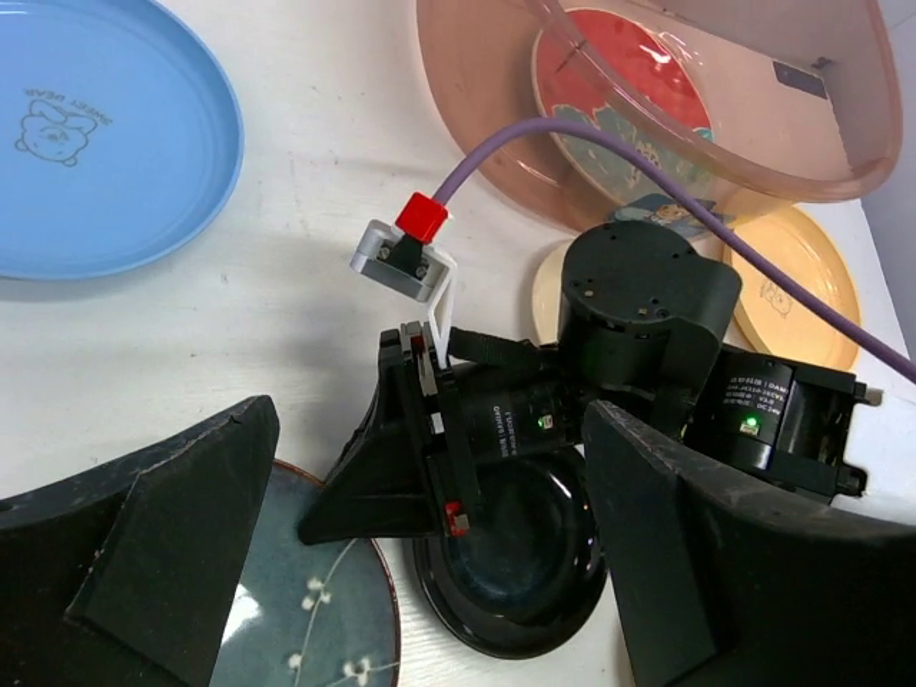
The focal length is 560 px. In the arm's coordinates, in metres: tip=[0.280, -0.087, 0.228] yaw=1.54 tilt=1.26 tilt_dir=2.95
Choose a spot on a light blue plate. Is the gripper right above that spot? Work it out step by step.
Light blue plate: at (122, 120)
Spot straight below the gripper: (276, 485)
Error right in the picture ≈ -0.117 m
Error up in the picture ≈ 0.208 m
Picture right, in the arm's axes = (cos(yaw), sin(yaw)) = (cos(1.54), sin(1.54)) = (0.031, 1.000)
Picture up, in the arm's axes = (-sin(yaw), cos(yaw)) = (-1.000, 0.031)
Move = error right * picture right + error up * picture up = -0.117 * (0.031, 1.000) + 0.208 * (-1.000, 0.031) = (-0.212, -0.111) m
Goal = tip + move = (0.280, -0.087) + (-0.212, -0.111) = (0.068, -0.198) m
Distance to move = sqrt((-0.212)^2 + (-0.111)^2) = 0.239 m
Lined up (within 0.02 m)? 0.239 >= 0.02, so no
